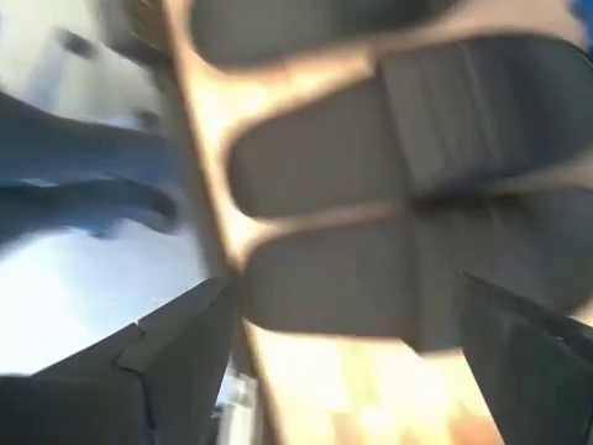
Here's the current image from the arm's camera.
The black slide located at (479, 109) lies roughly 19.1 centimeters from the fingertips.
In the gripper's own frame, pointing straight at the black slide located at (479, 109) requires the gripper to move up.
